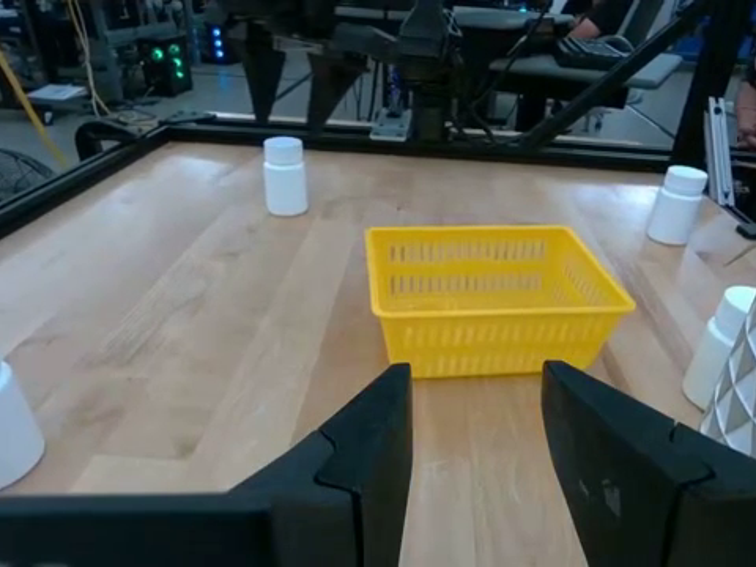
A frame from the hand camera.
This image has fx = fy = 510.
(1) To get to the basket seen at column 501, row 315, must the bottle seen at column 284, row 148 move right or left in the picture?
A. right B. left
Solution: A
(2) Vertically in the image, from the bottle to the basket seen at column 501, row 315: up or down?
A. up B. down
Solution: B
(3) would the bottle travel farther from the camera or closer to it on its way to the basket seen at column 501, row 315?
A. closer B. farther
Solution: A
